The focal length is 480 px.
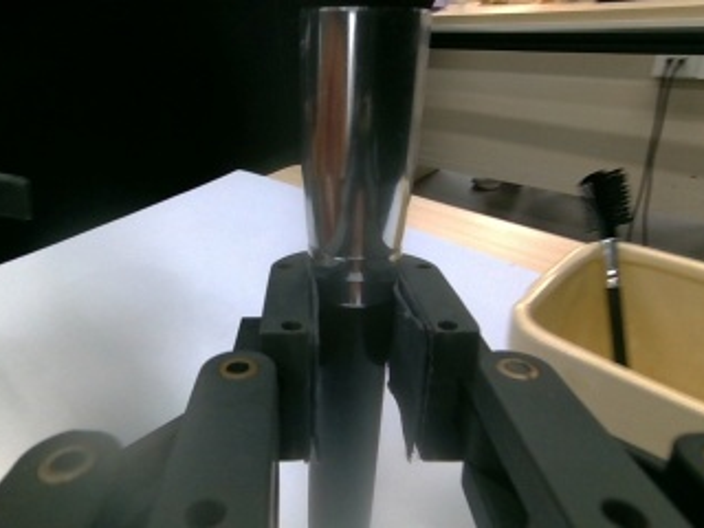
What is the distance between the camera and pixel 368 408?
3.75 inches

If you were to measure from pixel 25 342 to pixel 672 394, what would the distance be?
0.403m

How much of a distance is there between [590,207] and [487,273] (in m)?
0.184

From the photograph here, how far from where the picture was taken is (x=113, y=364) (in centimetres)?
32.5

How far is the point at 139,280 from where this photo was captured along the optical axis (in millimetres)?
416

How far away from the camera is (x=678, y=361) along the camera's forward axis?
0.214 metres

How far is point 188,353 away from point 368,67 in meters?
0.302

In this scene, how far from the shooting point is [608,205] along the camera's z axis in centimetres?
20.5

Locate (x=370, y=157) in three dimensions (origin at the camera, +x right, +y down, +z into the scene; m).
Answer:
(0.003, -0.016, 0.072)

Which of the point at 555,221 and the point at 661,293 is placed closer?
the point at 661,293

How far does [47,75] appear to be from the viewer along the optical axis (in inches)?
27.68

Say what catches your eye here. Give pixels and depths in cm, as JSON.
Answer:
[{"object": "slim eyebrow brush", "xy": [610, 265], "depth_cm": 20.6}, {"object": "makeup brush", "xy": [350, 221], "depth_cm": 7.6}]

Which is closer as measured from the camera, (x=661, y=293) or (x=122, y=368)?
(x=661, y=293)

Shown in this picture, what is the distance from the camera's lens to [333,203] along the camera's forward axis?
7.5 centimetres

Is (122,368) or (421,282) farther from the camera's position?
(122,368)

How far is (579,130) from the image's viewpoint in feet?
4.488

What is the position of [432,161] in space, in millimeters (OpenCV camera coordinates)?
(282, -364, 1732)

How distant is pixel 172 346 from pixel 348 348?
28.9 cm
